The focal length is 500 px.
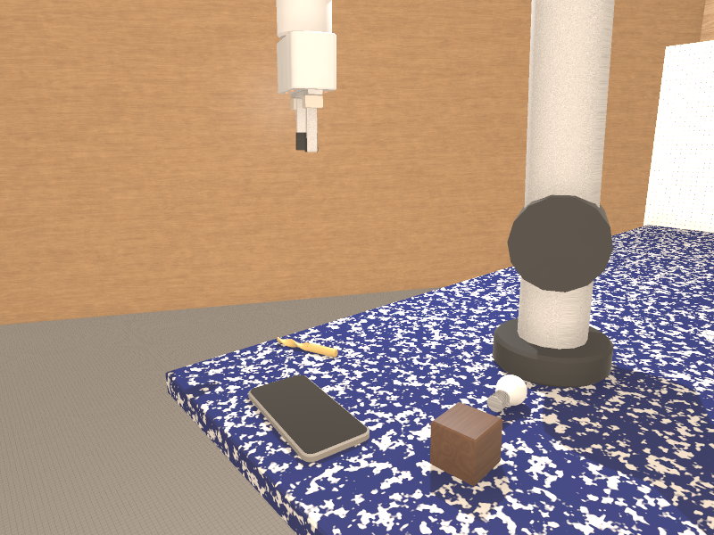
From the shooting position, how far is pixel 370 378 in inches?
22.70

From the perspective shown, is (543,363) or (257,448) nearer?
(257,448)

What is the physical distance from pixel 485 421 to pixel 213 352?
254.2 centimetres

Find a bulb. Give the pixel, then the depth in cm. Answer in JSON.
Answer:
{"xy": [507, 393], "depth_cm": 49.4}

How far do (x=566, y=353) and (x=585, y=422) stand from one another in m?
0.086

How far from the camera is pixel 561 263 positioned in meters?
0.519

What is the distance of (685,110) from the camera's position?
1.296 m

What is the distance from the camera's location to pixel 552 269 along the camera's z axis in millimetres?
524

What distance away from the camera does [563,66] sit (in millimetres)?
488

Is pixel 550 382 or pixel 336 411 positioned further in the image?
pixel 550 382

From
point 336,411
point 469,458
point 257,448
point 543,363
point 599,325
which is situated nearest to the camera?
point 469,458

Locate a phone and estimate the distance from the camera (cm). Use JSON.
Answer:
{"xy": [308, 417], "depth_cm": 48.5}

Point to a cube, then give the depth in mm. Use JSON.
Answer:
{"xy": [466, 442], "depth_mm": 393}

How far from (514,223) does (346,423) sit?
0.267 m

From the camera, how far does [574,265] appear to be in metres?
0.515

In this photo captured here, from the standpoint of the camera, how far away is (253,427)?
486 millimetres

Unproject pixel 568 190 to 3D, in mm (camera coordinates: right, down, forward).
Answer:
(218, -79, 515)

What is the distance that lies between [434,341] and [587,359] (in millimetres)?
197

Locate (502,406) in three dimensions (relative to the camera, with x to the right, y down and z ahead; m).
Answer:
(0.140, 0.134, 0.483)

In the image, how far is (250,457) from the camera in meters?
0.442
